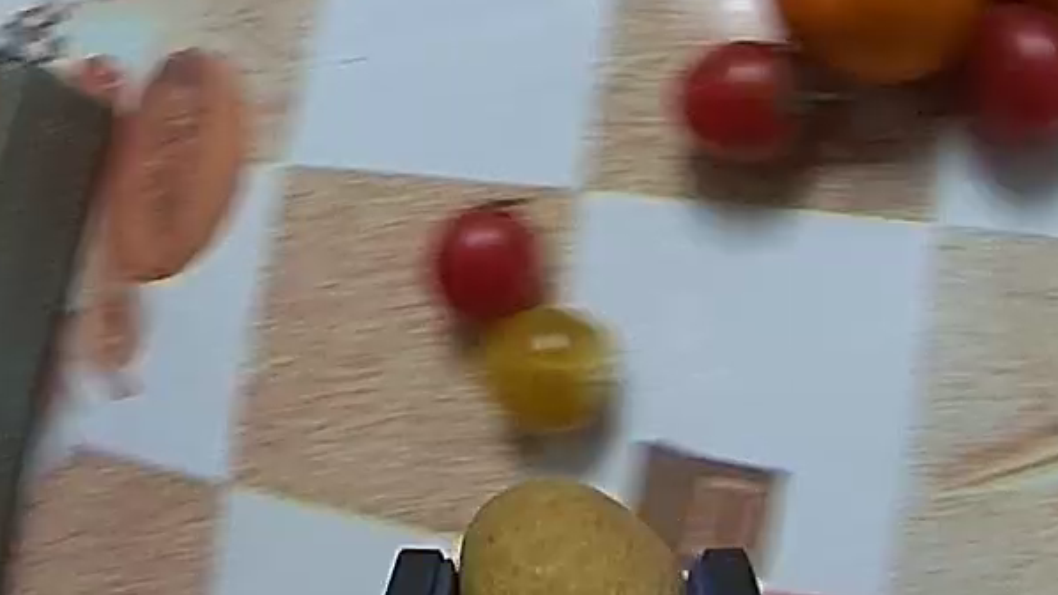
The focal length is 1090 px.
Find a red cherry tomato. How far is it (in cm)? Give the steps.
Pixel: (489, 259)
Opposite edges: (468, 209), (504, 318)
Size in the image = √((504 − 468)² + (318 − 209)²) = 115 px
Physical size ≈ 1.9 cm
Distance = focal length × physical size ÷ size in the image = 1090 × 1.9 ÷ 115 = 18.0 cm
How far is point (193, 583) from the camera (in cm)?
20.6
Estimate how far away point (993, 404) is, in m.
0.168
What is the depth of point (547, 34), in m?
0.203
